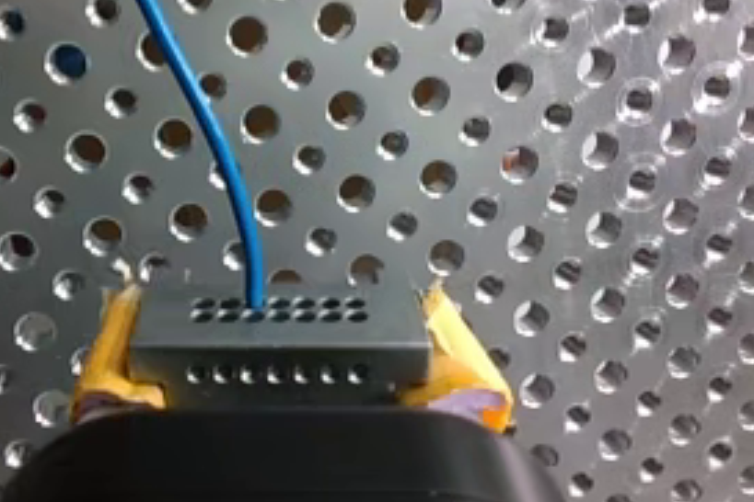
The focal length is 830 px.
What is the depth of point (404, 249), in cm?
20.3
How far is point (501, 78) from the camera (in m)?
0.203
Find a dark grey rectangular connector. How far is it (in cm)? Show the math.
Location: (332, 348)
Endpoints: (130, 348), (429, 342)
Apparent span = √((429 − 130)² + (348 − 342)²) = 299 px
Actual span ≈ 4.3 cm
Depth = focal length × actual span ÷ apparent span = 830 × 4.3 ÷ 299 = 11.9 cm
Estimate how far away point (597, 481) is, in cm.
22.6
